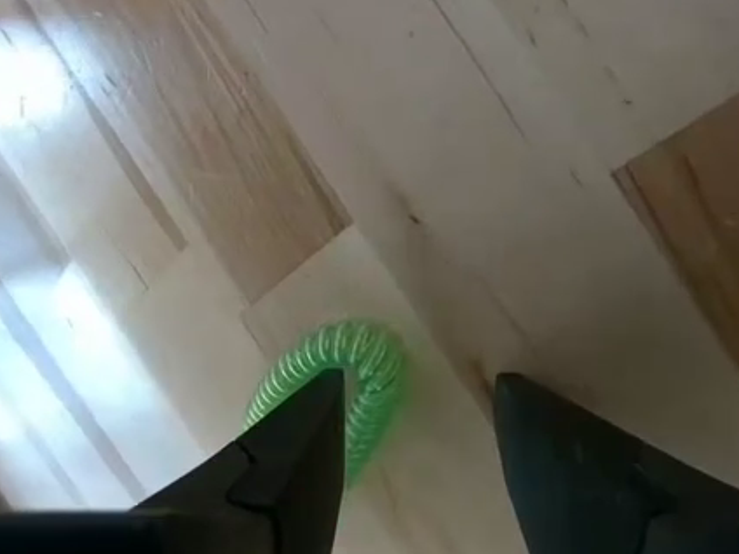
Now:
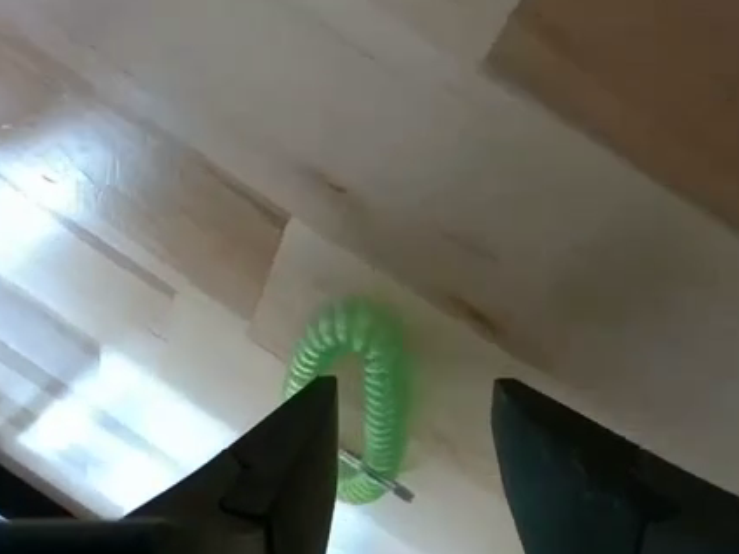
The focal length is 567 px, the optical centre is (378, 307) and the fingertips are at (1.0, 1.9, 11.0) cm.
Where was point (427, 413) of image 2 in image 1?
[389, 461]
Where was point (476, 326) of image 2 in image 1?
[481, 397]
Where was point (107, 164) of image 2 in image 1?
[184, 93]
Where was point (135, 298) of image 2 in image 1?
[136, 230]
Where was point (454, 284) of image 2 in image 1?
[478, 350]
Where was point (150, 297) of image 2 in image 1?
[155, 236]
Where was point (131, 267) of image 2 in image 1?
[150, 199]
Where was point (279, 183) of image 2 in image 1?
[358, 190]
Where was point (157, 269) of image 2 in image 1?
[178, 213]
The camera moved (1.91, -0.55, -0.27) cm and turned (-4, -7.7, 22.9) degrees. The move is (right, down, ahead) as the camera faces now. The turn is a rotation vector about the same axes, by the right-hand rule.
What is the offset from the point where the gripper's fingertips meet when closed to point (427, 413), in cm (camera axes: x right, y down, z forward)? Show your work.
Same point in image 1: (389, 461)
Lens distortion: small
With the camera's turn undone = (389, 461) rotated by (4, 7.7, -22.9) degrees = (515, 391)
Shift in x = 515 - 427 = 88 px
Pixels from centre = 515 - 378 = 137 px
Depth = (focal length * move right - pixels from centre * move ahead) / shift = (567 * 1.91 - 137 * (-0.27)) / 88 = (1082.97 - (-36.99)) / 88 = 1119.96 / 88 = 12.7 cm
Right of the camera = (x - centre x) * depth / focal length = (427 - 378) * 12.7 / 567 = 1.1 cm
Down from the camera = (y - centre y) * depth / focal length = (413 - 307) * 12.7 / 567 = 2.4 cm
Offset = (right, down, depth) - fingertips = (1.1, 2.4, 12.7) - (1.0, 1.9, 11.0) = (0.1, 0.5, 1.7) cm
If I closed now, would that point be between the fingertips? maybe
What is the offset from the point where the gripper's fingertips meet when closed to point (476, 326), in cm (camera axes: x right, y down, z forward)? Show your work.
Same point in image 1: (481, 397)
Lens distortion: small
With the camera's turn undone = (481, 397) rotated by (4, 7.7, -22.9) degrees = (580, 297)
Shift in x = 580 - 476 = 104 px
Pixels from centre = 580 - 378 = 202 px
Depth = (focal length * move right - pixels from centre * move ahead) / shift = (567 * 1.91 - 202 * (-0.27)) / 104 = (1082.97 - (-54.54)) / 104 = 1137.51 / 104 = 10.9 cm
Right of the camera = (x - centre x) * depth / focal length = (476 - 378) * 10.9 / 567 = 1.9 cm
Down from the camera = (y - centre y) * depth / focal length = (326 - 307) * 10.9 / 567 = 0.4 cm
Offset = (right, down, depth) - fingertips = (1.9, 0.4, 10.9) - (1.0, 1.9, 11.0) = (0.9, -1.5, -0.1) cm
If I closed now, would that point be between the fingertips? maybe
